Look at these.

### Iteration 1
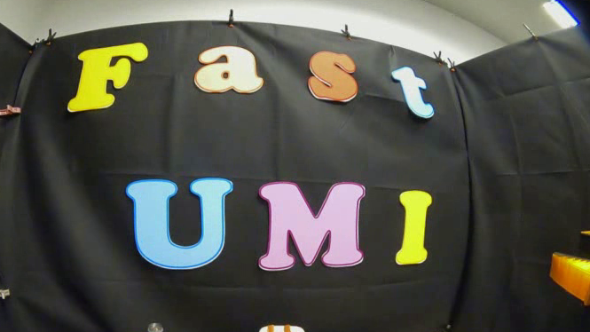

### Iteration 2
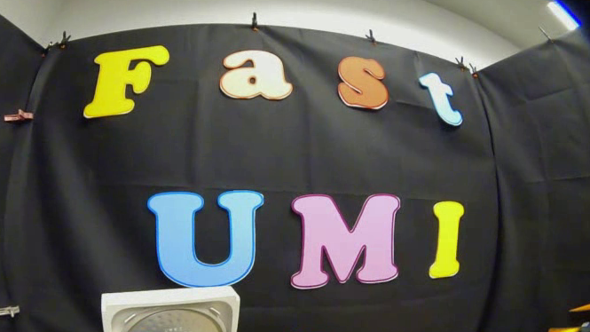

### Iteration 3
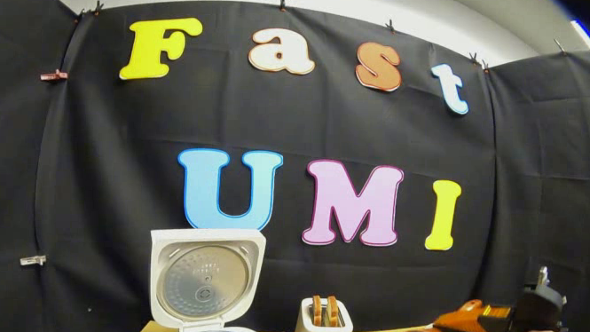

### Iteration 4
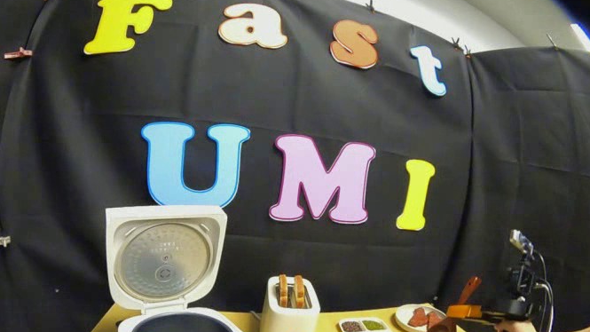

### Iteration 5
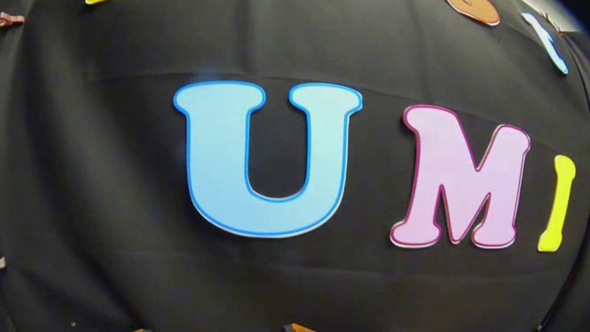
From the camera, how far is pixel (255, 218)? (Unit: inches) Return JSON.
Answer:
{"answer_in": 18.4}
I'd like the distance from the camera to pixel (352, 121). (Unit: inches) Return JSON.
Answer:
{"answer_in": 19.2}
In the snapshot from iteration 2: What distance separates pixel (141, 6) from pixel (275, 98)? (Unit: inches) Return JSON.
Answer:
{"answer_in": 31.3}
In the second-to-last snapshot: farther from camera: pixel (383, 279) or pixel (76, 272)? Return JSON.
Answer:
{"answer": "pixel (383, 279)"}
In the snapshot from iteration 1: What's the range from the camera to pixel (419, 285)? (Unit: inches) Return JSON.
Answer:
{"answer_in": 34.6}
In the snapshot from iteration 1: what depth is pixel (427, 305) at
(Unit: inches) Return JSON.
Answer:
{"answer_in": 34.2}
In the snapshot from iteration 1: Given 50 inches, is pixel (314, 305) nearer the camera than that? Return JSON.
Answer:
{"answer": true}
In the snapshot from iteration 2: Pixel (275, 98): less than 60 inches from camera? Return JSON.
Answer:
{"answer": true}
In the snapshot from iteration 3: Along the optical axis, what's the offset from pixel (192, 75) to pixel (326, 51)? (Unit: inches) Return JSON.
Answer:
{"answer_in": 5.5}
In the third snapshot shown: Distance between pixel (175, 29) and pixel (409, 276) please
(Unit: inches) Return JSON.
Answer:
{"answer_in": 51.8}
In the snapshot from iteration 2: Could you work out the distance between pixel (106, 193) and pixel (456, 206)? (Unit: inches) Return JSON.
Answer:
{"answer_in": 44.1}
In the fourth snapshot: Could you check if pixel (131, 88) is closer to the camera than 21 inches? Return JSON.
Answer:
{"answer": false}
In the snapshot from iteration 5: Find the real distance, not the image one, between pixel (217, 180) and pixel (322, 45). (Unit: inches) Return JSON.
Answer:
{"answer_in": 13.3}
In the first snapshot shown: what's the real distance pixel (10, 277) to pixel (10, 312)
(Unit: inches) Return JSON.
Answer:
{"answer_in": 5.8}
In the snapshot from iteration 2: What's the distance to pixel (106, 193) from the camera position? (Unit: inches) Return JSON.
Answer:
{"answer_in": 26.7}
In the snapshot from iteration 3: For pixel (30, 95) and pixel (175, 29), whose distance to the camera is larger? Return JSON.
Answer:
{"answer": "pixel (175, 29)"}
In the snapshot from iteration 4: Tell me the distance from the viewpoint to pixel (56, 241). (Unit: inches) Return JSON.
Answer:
{"answer_in": 24.6}
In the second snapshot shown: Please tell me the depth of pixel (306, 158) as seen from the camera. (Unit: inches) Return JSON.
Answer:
{"answer_in": 33.6}
